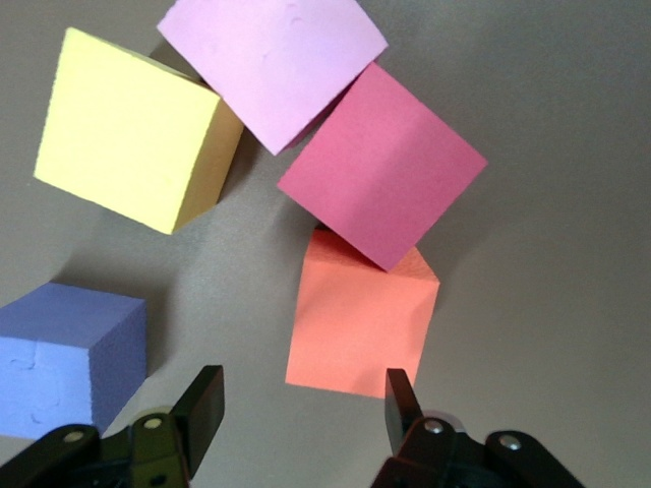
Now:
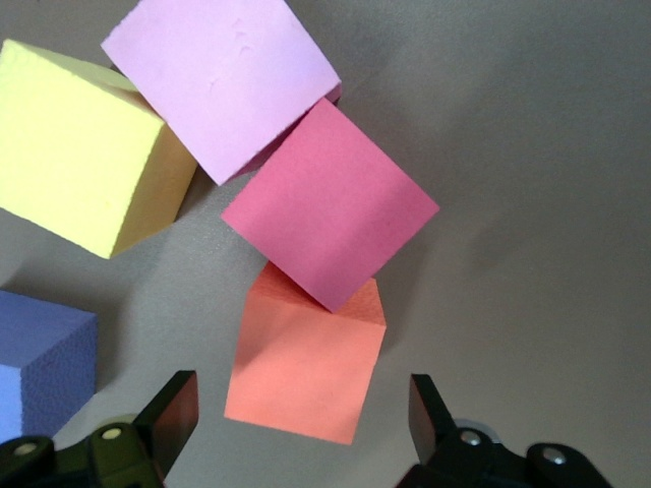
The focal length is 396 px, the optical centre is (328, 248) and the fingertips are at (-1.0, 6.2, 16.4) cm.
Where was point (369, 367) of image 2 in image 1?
[425, 323]
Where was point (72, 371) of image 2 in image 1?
[128, 355]
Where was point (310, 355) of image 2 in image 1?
[366, 316]
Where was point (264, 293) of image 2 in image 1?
[320, 258]
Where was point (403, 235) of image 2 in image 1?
[453, 191]
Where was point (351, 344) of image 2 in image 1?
[406, 302]
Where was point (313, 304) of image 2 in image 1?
[368, 265]
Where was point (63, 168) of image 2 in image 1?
[125, 148]
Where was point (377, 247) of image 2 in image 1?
[429, 204]
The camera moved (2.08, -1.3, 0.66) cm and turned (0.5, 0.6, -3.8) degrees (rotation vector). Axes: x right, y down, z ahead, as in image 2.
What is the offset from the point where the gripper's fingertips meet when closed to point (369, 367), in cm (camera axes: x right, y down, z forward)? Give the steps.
Match in image 1: (425, 323)
Lens distortion: small
With the camera's turn undone = (425, 323) rotated by (-0.5, -0.6, 3.8) degrees = (415, 333)
Parallax in x = 415 - 369 = 46 px
Pixels from centre = 415 - 328 = 87 px
Depth = (focal length * move right - pixels from centre * move ahead) / parallax = (396 * 2.08 - 87 * 0.66) / 46 = (823.68 - 57.42) / 46 = 766.26 / 46 = 16.7 cm
Right of the camera = (x - centre x) * depth / focal length = (369 - 328) * 16.7 / 396 = 1.7 cm
Down from the camera = (y - centre y) * depth / focal length = (367 - 248) * 16.7 / 396 = 5.0 cm
Offset = (right, down, depth) - fingertips = (1.7, 5.0, 16.7) - (-1.0, 6.2, 16.4) = (2.7, -1.2, 0.3) cm
If I closed now, would that point be between the fingertips? maybe
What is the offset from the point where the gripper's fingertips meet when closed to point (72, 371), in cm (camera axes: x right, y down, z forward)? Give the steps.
Match in image 1: (128, 355)
Lens distortion: small
With the camera's turn undone = (128, 355) rotated by (-0.5, -0.6, 3.8) degrees = (115, 346)
Parallax in x = 115 - 72 = 43 px
Pixels from centre = 115 - 328 = -213 px
Depth = (focal length * move right - pixels from centre * move ahead) / parallax = (396 * 2.08 - (-213) * 0.66) / 43 = (823.68 - (-140.58)) / 43 = 964.26 / 43 = 22.4 cm
Right of the camera ≈ -14.7 cm
Down from the camera ≈ 7.1 cm
Offset = (right, down, depth) - fingertips = (-14.7, 7.1, 22.4) - (-1.0, 6.2, 16.4) = (-13.7, 0.9, 6.0) cm
If I closed now, would that point be between the fingertips? no
